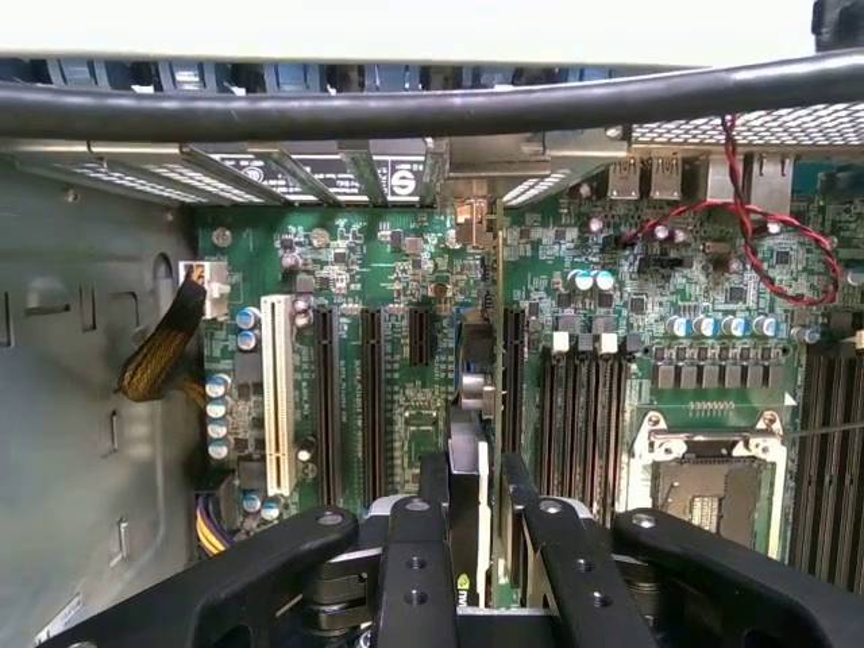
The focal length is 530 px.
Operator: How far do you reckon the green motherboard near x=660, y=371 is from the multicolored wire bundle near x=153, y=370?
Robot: 20.2cm
